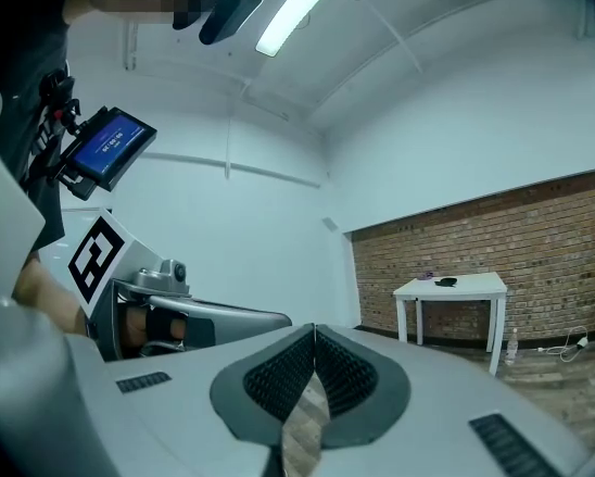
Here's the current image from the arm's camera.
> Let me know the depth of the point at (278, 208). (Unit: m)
1.86
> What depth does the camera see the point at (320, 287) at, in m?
2.01
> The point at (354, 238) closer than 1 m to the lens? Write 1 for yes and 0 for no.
0
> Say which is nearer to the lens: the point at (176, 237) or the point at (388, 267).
point at (176, 237)
